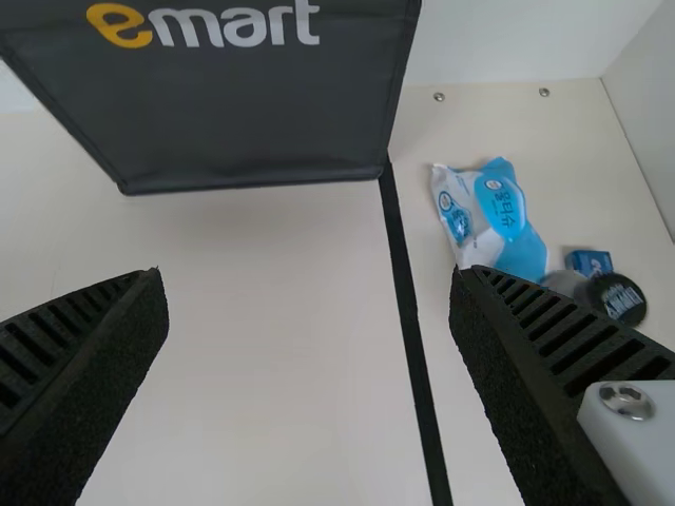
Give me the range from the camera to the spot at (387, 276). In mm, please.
Approximately 432 mm.

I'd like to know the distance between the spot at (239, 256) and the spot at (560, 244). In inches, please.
Approximately 13.8 in.

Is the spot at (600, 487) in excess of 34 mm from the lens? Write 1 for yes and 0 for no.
1

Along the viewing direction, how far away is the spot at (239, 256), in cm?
Approximately 43.4 cm.

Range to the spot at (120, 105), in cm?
Approximately 33.7 cm.

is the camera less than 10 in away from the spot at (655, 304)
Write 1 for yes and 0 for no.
0

